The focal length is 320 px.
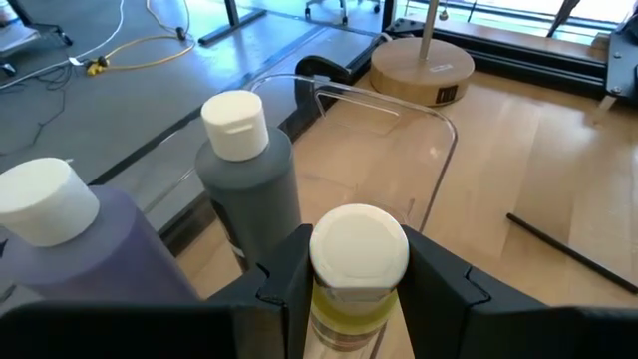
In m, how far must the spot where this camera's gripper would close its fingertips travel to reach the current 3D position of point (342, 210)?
0.023

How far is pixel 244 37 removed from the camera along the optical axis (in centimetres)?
253.1

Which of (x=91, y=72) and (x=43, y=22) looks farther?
(x=43, y=22)

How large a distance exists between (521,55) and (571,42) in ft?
0.358

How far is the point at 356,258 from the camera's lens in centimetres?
8.3

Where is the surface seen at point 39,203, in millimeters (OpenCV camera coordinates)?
(-98, 7, 110)

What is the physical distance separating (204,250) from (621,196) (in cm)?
40.2

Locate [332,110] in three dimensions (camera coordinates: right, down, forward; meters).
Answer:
(0.014, -0.095, 0.422)

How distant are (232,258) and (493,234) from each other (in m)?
0.233

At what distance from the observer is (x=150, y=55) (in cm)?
235.2

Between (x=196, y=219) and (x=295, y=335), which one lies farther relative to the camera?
(x=196, y=219)

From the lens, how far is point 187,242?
28.7 centimetres

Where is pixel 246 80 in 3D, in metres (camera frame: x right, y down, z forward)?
(-0.488, -0.664, 2.087)

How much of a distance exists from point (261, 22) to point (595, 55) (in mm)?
2694

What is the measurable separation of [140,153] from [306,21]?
180.0cm

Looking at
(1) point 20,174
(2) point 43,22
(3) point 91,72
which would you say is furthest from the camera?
(2) point 43,22

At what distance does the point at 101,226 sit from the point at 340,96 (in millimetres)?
357

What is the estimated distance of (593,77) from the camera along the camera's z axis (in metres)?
0.434

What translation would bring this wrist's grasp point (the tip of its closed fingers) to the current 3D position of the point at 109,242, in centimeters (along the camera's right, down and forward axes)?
(-9.4, 0.4, 1.6)

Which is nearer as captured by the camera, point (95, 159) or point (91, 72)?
point (95, 159)

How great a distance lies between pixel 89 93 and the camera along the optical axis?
2.029 meters

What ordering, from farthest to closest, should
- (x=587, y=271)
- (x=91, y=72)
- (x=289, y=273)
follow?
(x=91, y=72)
(x=587, y=271)
(x=289, y=273)

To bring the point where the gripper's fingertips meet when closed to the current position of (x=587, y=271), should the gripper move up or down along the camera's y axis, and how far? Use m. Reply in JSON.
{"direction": "down", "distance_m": 0.054}

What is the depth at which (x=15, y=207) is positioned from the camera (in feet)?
0.355

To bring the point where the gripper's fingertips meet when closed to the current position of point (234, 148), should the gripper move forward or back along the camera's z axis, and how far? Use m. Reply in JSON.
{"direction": "forward", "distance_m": 0.036}

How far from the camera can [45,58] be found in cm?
234.4

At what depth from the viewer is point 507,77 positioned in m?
0.467
